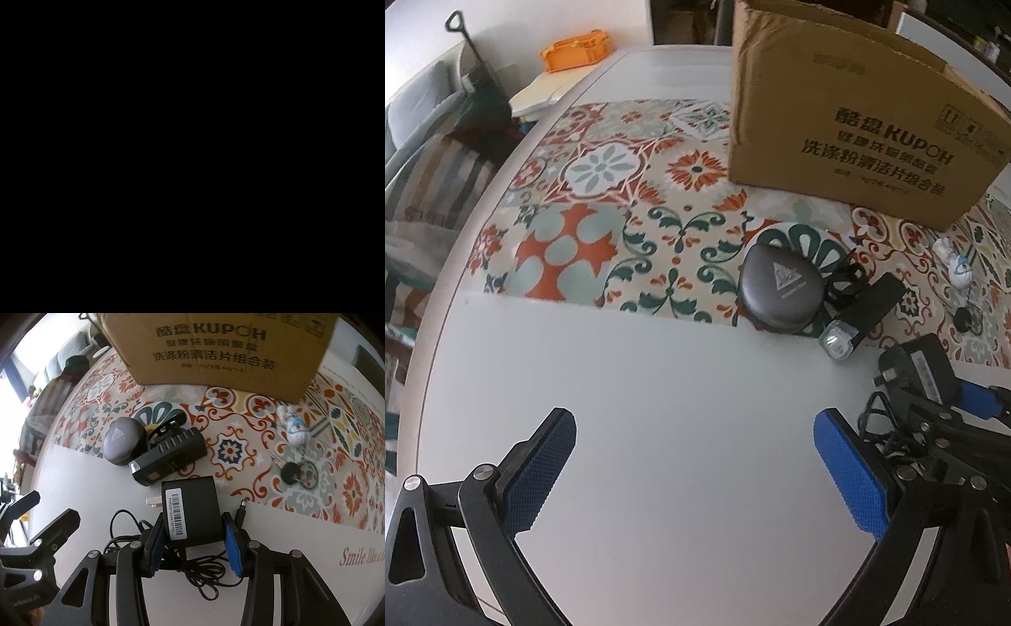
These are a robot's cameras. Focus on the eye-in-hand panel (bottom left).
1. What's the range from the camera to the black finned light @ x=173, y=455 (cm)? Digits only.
12.1
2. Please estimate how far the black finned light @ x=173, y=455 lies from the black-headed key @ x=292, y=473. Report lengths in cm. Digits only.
11.5
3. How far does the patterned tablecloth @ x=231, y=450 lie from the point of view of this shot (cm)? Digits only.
14.2
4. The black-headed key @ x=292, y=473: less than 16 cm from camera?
yes
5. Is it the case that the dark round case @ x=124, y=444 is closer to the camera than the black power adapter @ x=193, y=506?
no
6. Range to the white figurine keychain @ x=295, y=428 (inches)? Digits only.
4.5
